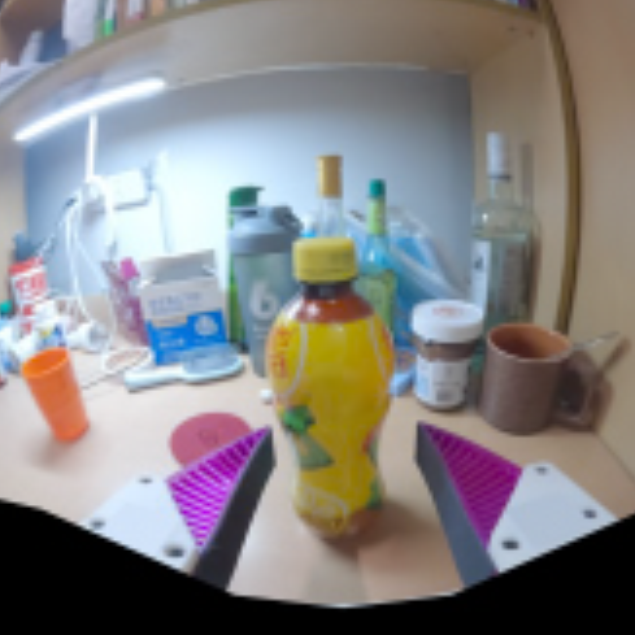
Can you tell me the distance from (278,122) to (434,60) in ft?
1.080

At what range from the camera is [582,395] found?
27.1 centimetres

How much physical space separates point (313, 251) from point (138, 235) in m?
0.684

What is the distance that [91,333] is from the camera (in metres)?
0.531

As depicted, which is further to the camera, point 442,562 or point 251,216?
point 251,216

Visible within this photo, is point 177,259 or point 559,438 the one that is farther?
point 177,259

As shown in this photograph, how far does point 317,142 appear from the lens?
2.009 ft

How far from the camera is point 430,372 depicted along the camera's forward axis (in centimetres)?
35.0

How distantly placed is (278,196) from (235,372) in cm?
37.4

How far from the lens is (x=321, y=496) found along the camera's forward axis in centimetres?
19.2

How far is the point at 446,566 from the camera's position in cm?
17.7

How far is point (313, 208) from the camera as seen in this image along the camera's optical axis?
2.170 feet

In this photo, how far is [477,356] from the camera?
34.7cm

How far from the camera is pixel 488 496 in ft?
0.272

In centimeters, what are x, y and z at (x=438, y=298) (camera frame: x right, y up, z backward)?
(17.0, 2.7, -46.1)

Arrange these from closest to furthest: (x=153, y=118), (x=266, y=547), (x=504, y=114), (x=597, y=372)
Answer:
(x=266, y=547) → (x=597, y=372) → (x=504, y=114) → (x=153, y=118)

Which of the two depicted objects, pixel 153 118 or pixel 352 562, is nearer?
pixel 352 562

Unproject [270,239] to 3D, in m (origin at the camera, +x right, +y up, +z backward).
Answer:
(-0.055, 0.089, -0.381)

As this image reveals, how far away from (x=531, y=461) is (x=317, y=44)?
0.570m

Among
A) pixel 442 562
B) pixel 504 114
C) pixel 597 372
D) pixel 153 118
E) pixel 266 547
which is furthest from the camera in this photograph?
pixel 153 118

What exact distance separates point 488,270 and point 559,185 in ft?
0.465

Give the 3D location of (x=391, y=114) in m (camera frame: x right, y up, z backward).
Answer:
(0.143, 0.406, -0.585)

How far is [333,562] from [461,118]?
76.0 cm
